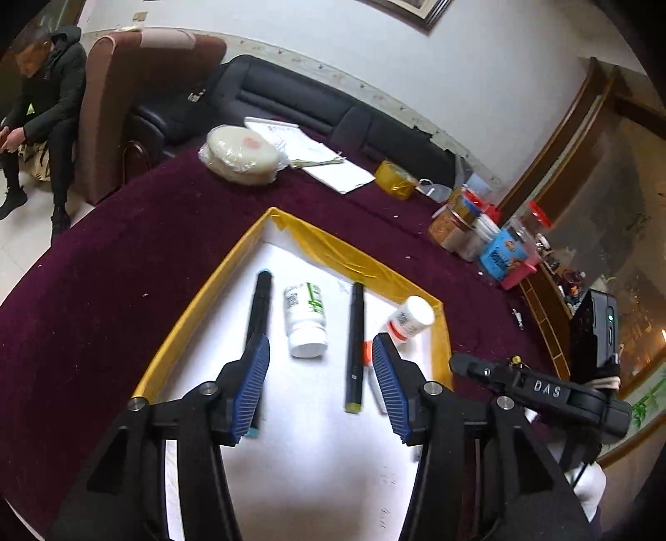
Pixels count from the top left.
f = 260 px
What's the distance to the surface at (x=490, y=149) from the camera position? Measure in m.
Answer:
1.399
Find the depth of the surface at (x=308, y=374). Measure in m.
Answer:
0.196
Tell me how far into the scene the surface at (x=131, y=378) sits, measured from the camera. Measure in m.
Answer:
0.127
